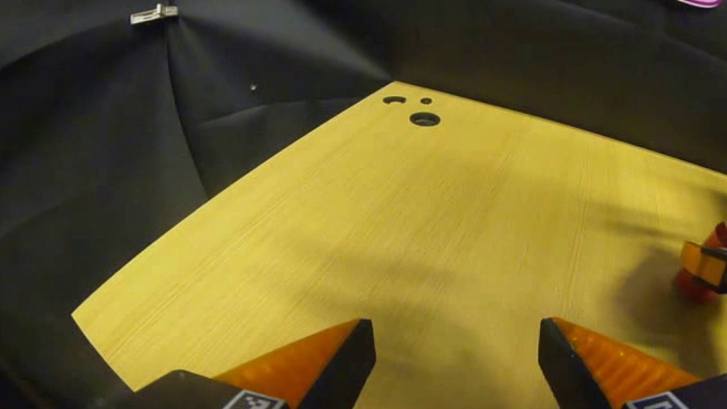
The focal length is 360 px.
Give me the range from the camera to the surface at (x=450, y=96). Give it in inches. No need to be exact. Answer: The surface at (x=450, y=96) sits about 27 inches away.
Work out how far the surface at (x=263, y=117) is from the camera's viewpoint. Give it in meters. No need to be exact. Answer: That's 0.75 meters.
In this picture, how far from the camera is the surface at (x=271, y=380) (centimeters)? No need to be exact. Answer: 11 centimeters from the camera.
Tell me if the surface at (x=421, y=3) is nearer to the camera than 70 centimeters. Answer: yes
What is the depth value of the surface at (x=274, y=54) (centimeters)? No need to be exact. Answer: 67 centimeters, roughly.
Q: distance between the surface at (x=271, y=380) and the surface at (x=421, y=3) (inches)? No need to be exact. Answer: It comes to 25 inches.
